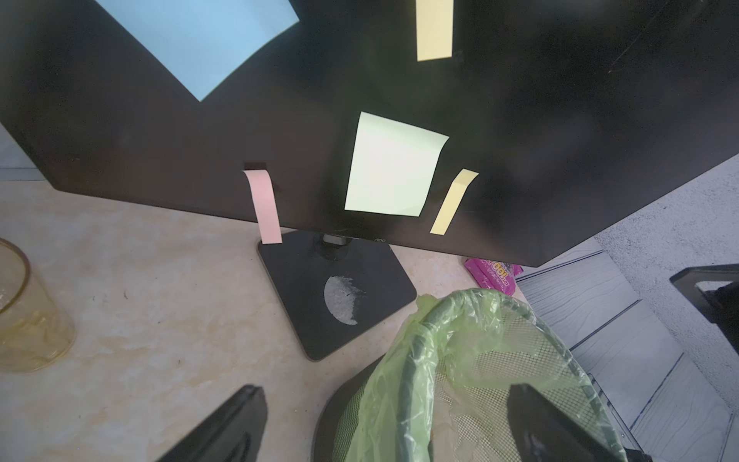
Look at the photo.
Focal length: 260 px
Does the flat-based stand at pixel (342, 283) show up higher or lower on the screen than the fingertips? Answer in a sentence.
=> In the camera image, the flat-based stand at pixel (342, 283) appears higher than the fingertips.
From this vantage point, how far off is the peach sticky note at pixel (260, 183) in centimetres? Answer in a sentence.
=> The z-distance from the camera to the peach sticky note at pixel (260, 183) is 23.0 centimetres.
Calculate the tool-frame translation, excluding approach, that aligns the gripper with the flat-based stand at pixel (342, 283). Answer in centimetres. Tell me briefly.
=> You'd move 5.7 centimetres to the left and 18.3 centimetres down.
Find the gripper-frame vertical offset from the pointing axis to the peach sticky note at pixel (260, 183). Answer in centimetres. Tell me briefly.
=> Shift 2.5 centimetres up.
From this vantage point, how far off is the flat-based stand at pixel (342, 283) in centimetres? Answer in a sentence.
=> The z-distance from the camera to the flat-based stand is 45.8 centimetres.
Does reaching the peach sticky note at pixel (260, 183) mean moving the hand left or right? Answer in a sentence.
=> For alignment with the peach sticky note at pixel (260, 183), the direction of travel is left.
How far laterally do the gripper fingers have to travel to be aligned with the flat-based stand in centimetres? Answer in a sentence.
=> Taken left-right from the claw, the flat-based stand is located 5.7 centimetres to the left.
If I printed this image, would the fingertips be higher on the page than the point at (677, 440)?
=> Yes.
